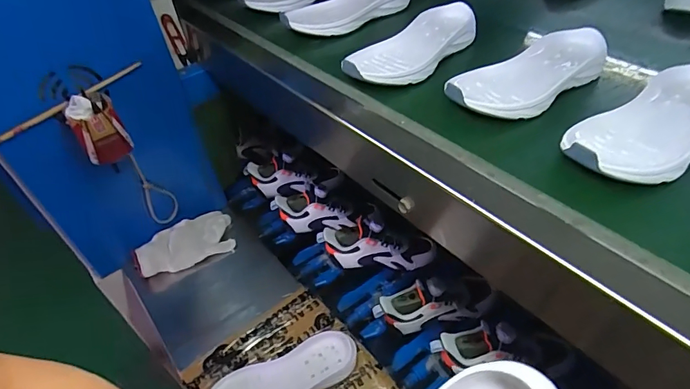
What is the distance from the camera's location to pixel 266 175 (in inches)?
37.60

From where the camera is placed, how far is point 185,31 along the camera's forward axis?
0.748m

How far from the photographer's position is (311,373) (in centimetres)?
64.9

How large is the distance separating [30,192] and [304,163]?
48.9 cm

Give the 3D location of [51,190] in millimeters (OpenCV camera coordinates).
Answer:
(-479, -7, 717)

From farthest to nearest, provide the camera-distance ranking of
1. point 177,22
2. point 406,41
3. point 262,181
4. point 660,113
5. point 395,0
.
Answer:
1. point 262,181
2. point 177,22
3. point 395,0
4. point 406,41
5. point 660,113

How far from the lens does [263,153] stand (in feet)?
3.482

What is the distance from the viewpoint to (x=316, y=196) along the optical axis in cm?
86.1

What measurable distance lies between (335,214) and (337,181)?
0.360ft

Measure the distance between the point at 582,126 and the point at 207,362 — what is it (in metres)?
0.611

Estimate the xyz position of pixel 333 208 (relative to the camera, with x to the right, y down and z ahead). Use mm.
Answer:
(-22, 27, 867)

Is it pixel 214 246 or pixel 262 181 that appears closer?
pixel 214 246

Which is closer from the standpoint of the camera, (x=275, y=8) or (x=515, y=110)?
(x=515, y=110)

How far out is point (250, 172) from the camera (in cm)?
96.1

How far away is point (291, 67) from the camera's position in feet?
1.889

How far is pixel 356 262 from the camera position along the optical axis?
2.682 feet

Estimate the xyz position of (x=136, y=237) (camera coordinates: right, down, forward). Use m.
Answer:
(-0.387, 0.080, 0.815)

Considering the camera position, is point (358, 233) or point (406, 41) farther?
point (358, 233)

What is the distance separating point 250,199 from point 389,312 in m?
0.451

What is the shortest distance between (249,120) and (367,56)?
0.393 metres

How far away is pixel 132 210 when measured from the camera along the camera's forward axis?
0.797m

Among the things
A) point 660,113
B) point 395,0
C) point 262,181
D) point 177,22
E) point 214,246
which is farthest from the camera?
point 262,181

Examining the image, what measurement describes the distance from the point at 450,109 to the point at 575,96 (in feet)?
0.448
